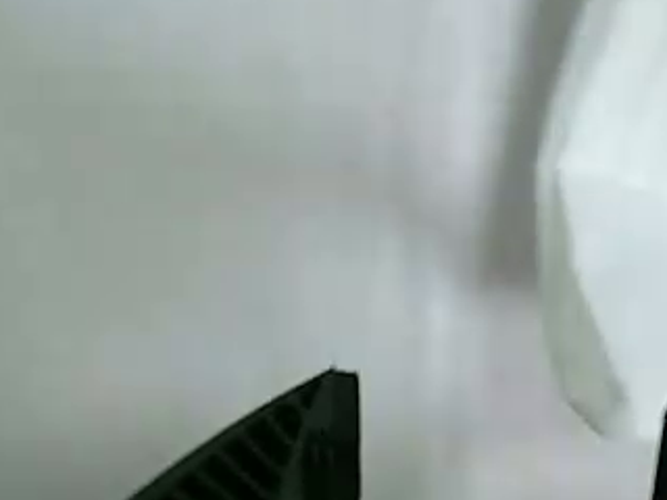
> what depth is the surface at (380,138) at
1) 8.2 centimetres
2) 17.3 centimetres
2) 17.3 centimetres
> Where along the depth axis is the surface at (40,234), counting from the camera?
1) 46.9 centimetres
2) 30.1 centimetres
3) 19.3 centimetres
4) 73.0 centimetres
3) 19.3 centimetres
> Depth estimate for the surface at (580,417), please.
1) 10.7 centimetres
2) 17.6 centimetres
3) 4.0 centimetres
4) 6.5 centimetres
2) 17.6 centimetres
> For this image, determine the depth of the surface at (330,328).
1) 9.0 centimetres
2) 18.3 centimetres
2) 18.3 centimetres
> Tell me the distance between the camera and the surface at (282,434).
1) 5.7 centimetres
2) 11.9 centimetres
2) 11.9 centimetres
